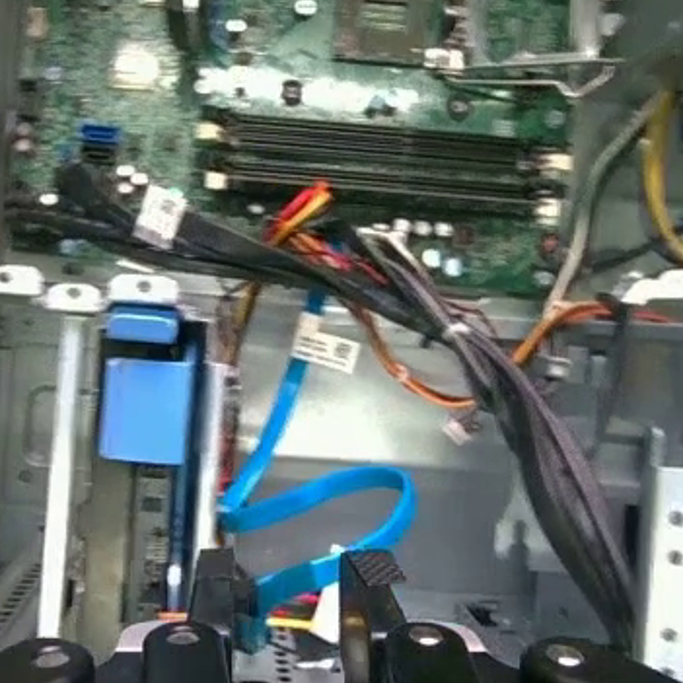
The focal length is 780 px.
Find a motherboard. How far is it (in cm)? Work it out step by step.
Position in the image: (353, 2)
Opposite edges: (29, 0), (604, 60)
Apparent span = √((604 − 29)² + (60 − 0)²) = 578 px
Physical span ≈ 24.7 cm
Distance from the camera = focal length × physical span / apparent span = 780 × 24.7 / 578 = 33.3 cm
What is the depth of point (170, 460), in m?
0.198
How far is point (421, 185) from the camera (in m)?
0.327
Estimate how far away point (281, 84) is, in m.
0.342
